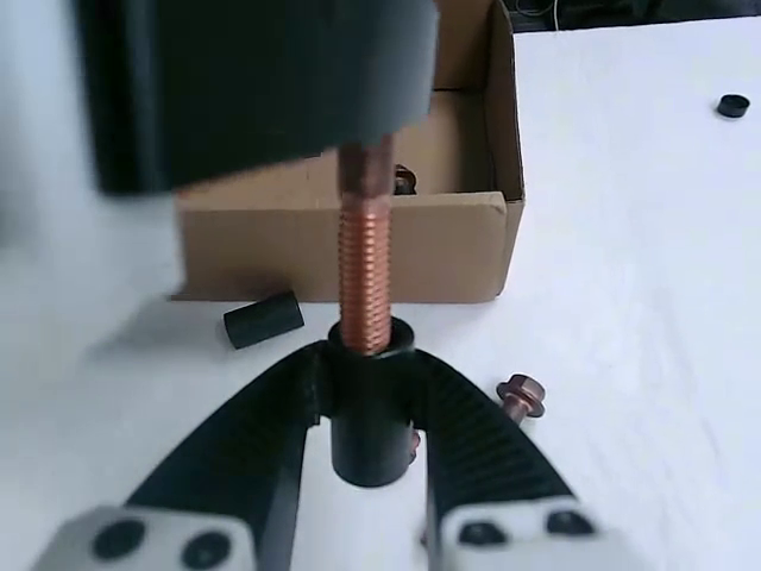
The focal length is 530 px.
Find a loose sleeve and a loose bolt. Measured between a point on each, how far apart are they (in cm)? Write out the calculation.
Loose sleeve: pixel (263, 320), depth ≈ 24.2 cm
Loose bolt: pixel (522, 393), depth ≈ 20.5 cm
Gap in the image plane ≈ 11.1 cm
Depth gap = 24.2 - 20.5 = 3.7 cm
Total distance = sqrt(gap in the image plane^2 + depth gap^2) = sqrt(11.1^2 + 3.7^2) = 11.7 cm
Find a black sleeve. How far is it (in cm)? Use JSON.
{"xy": [372, 428], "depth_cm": 12.4}
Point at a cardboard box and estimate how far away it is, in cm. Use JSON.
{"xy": [434, 252], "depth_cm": 22.7}
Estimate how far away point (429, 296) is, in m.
0.252
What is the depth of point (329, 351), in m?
0.122
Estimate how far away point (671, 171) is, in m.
0.296
